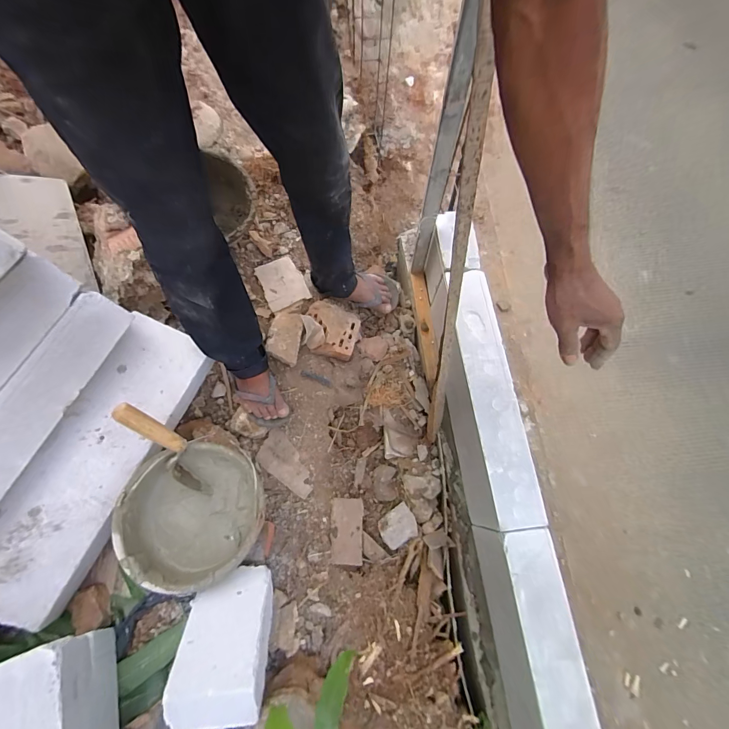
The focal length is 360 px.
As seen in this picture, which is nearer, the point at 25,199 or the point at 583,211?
the point at 583,211

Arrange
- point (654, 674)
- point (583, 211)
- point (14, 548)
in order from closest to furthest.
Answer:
point (583, 211) < point (14, 548) < point (654, 674)

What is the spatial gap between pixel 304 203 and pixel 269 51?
0.839 feet

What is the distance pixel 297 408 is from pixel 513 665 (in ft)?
2.31

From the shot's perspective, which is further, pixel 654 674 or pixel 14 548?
pixel 654 674

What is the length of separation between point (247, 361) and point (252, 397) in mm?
105

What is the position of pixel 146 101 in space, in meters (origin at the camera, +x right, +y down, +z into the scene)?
(-0.249, -0.301, 0.410)

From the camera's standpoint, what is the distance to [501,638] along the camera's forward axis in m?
0.74

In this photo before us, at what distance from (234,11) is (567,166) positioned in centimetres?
41.9

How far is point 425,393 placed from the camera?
101.7 cm

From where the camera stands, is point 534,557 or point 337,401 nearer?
point 534,557

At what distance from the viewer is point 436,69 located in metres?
2.16

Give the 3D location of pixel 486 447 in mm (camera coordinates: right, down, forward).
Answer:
(253, 172, 744)

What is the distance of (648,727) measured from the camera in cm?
129.5

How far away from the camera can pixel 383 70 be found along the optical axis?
5.750 ft

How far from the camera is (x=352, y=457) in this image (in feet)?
3.11

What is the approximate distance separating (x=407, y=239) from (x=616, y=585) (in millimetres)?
1573

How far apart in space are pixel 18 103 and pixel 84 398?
0.86m

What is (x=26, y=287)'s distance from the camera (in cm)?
61.7

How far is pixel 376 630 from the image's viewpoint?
72.9 cm

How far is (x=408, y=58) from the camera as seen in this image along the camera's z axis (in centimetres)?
224.2

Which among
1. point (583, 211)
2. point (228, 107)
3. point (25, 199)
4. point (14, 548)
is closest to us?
point (583, 211)

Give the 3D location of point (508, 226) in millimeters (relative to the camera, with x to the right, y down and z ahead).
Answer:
(734, -704, 1829)
